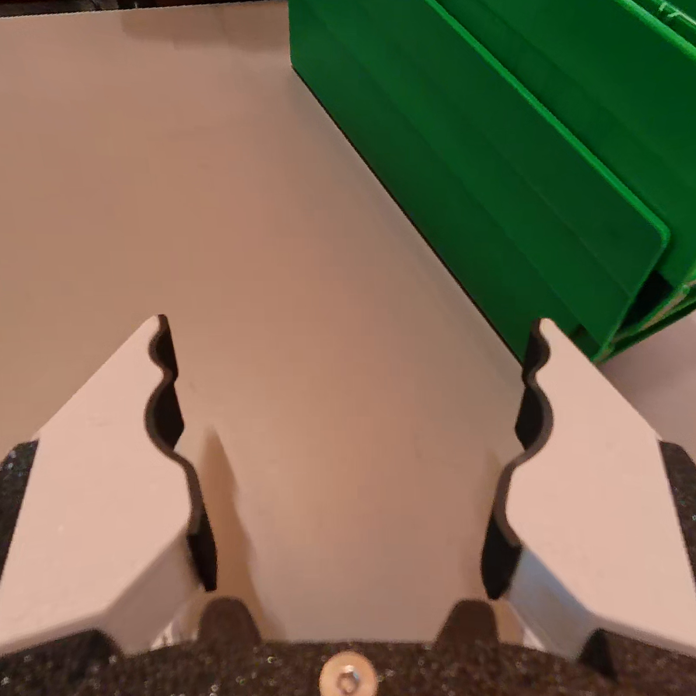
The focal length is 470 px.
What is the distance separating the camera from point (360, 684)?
0.051 metres

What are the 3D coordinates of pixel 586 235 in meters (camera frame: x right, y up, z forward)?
(0.086, 0.040, 0.169)

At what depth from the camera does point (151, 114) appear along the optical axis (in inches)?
11.24

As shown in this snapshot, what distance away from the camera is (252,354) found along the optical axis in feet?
0.708

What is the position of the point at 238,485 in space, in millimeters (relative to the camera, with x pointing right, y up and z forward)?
(-43, -55, 185)

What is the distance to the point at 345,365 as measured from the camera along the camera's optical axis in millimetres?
220

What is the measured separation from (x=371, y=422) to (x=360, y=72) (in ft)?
0.623

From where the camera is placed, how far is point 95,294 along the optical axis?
0.218 metres

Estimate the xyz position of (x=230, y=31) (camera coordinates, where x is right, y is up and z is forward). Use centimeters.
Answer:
(-8.4, 22.5, 34.2)

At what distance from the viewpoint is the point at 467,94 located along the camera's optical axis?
195mm

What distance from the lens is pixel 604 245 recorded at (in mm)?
164

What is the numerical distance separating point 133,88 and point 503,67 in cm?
22.9

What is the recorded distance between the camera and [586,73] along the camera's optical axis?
15.0 cm

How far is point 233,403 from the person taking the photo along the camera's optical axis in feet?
0.663
